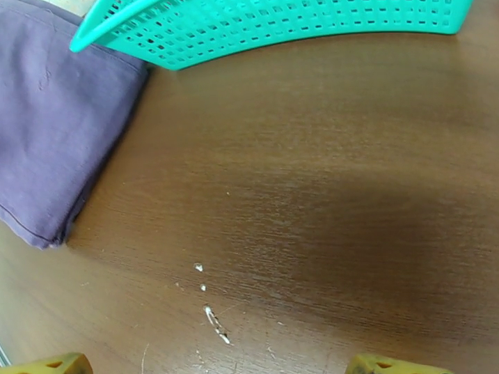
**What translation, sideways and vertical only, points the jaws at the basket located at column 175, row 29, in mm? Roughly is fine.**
Left by 42 mm and up by 132 mm

